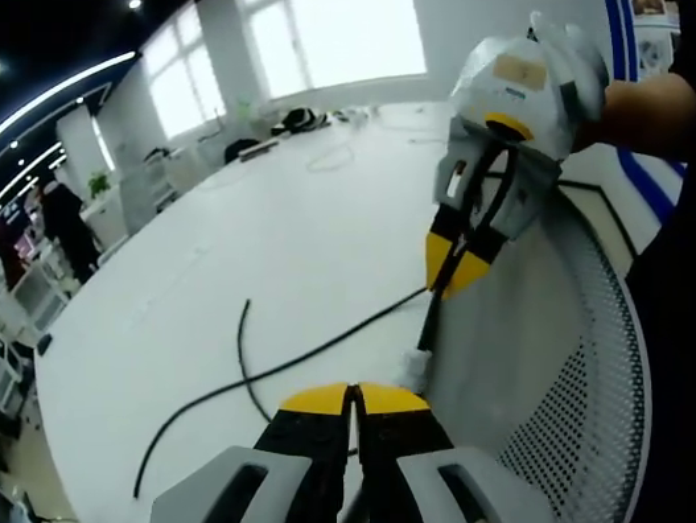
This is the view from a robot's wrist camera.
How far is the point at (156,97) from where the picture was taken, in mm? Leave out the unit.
2848

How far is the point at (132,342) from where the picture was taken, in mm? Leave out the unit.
453

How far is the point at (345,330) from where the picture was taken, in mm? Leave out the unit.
392

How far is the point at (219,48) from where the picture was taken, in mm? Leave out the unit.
2146

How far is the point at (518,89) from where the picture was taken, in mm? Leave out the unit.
91

